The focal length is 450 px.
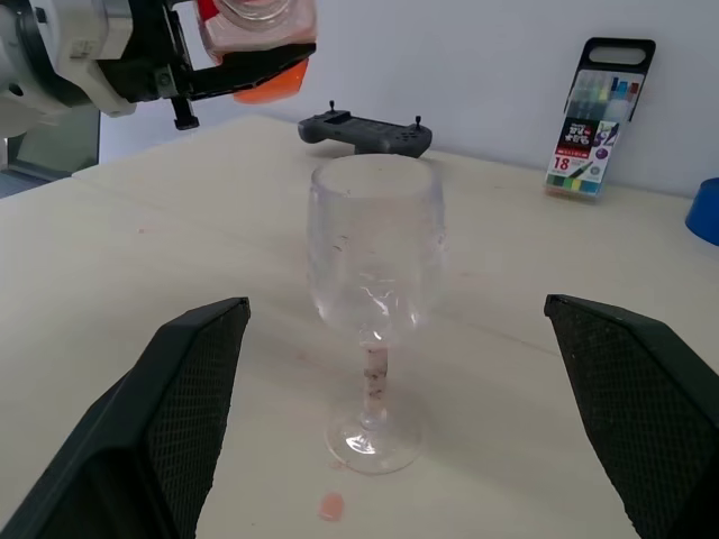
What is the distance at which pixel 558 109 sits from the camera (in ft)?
2.042

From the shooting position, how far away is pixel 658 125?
0.567m

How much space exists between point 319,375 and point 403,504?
11.0cm

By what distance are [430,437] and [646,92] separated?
0.543m

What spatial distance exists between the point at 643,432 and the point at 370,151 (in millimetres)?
621

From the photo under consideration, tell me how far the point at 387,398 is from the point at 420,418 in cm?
2.7

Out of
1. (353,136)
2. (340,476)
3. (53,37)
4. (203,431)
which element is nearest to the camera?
(203,431)

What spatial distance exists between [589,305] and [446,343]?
26.7cm

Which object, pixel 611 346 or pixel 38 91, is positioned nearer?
pixel 611 346

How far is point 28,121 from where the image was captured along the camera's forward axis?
0.868ft

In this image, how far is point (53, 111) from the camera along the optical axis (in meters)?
0.259

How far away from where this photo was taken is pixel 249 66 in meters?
0.265

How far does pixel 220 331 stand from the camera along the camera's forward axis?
0.085 m

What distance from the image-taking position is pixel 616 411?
7.7cm

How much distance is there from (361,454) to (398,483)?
2.9 centimetres

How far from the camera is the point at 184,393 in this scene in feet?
0.222

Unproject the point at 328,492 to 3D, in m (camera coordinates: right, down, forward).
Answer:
(-0.016, 0.128, 0.252)

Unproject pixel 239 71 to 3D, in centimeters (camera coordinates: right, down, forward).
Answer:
(-7.0, -12.0, 26.4)

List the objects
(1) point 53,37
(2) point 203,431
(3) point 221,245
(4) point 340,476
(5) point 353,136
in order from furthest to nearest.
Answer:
(5) point 353,136, (3) point 221,245, (4) point 340,476, (1) point 53,37, (2) point 203,431

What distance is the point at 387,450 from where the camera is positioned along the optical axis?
0.895 feet

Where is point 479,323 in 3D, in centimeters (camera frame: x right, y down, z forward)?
(10.3, 4.5, 36.9)

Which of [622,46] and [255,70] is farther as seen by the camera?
[622,46]

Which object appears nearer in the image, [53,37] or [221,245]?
[53,37]
